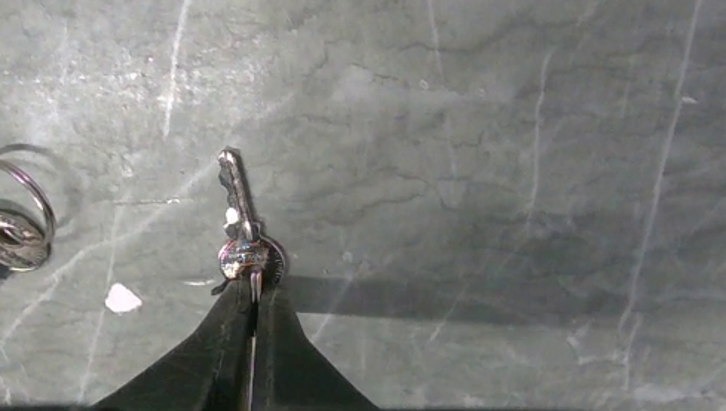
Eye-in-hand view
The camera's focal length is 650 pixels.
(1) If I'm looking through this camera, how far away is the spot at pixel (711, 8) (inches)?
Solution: approximately 4.4 in
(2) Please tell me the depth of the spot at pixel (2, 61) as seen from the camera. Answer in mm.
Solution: approximately 123 mm
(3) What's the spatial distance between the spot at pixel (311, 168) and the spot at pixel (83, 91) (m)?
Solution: approximately 0.049 m
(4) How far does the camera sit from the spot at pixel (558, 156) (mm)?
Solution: approximately 128 mm
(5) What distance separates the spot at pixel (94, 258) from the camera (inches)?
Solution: approximately 5.9 in
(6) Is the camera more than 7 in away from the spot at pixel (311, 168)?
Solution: nope
